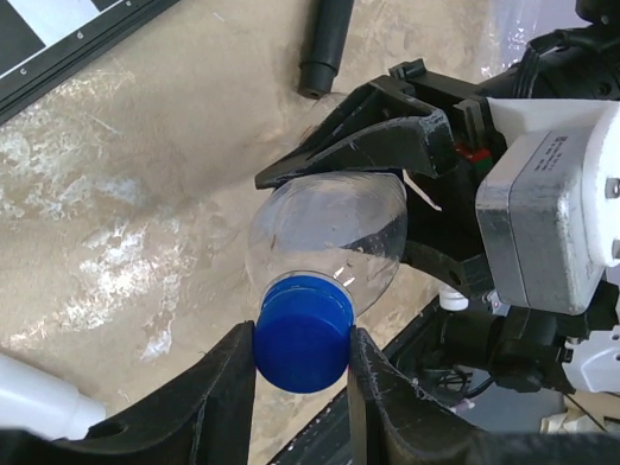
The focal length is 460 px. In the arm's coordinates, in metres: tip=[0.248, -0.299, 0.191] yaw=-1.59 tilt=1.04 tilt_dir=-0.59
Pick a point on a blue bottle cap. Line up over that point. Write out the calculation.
Blue bottle cap: pixel (307, 320)
Going straight down, the gripper lands at: (107, 287)
Gap right in the image ≈ -0.011 m, ignoring height (the point only appears right of the landing spot because of the viewpoint)
Gap up in the image ≈ 0.007 m, ignoring height (the point only appears below the landing spot because of the viewpoint)
Image right, in the arm's axes = (cos(yaw), sin(yaw)) = (cos(-1.59), sin(-1.59)) = (-0.019, -1.000)
Image up, in the arm's axes = (-sin(yaw), cos(yaw)) = (1.000, -0.019)
Move = gap right × image right + gap up × image up = -0.011 × (-0.019, -1.000) + 0.007 × (1.000, -0.019) = (0.007, 0.011) m
Goal = tip + move = (0.248, -0.299) + (0.007, 0.011) = (0.255, -0.288) m
Distance to move = √(0.007² + 0.011²) = 0.013 m
Lined up already (within 0.02 m)? 0.013 < 0.02, so yes
